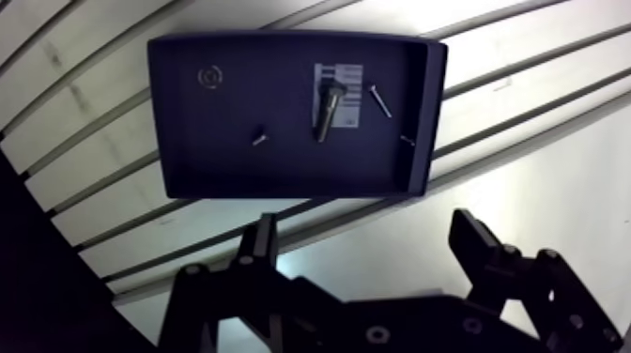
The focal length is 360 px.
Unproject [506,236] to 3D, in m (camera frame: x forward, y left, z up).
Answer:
(0.338, -0.219, -0.060)

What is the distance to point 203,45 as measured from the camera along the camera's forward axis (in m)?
0.25

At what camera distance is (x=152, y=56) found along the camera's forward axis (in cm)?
22.1

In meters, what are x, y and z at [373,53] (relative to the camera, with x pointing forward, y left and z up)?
(0.253, -0.053, 0.094)

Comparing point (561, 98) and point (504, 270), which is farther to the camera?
point (561, 98)

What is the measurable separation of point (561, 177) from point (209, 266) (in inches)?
14.90

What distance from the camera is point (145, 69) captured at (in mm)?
254

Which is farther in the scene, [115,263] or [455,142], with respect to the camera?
[115,263]

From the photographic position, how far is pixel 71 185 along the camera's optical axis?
0.30 m

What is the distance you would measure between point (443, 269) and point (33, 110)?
1.451 feet

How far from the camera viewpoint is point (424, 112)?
0.832 feet

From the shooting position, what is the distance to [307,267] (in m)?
0.34

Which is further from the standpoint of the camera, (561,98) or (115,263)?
(115,263)

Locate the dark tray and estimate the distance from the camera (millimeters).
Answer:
(236, 174), 296 millimeters

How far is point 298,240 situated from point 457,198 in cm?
15.4

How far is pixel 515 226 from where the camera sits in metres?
0.33

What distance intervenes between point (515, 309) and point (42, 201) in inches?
23.34

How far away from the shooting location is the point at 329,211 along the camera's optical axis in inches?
12.83

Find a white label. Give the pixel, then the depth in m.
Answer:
[349,93], 0.267 m
